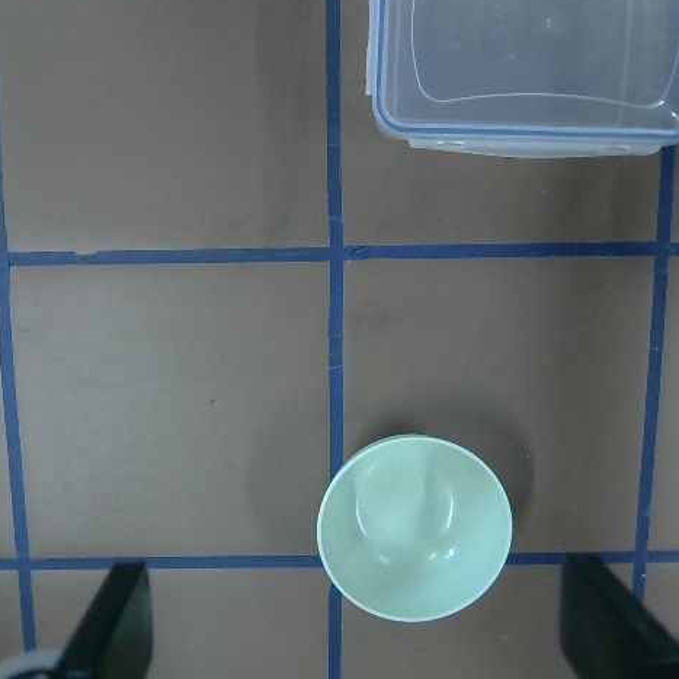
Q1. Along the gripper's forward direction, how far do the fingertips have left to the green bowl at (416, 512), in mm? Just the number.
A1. 347

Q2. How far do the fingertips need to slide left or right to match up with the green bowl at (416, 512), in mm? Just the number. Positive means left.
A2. -75

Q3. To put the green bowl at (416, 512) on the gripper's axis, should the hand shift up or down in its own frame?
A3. down

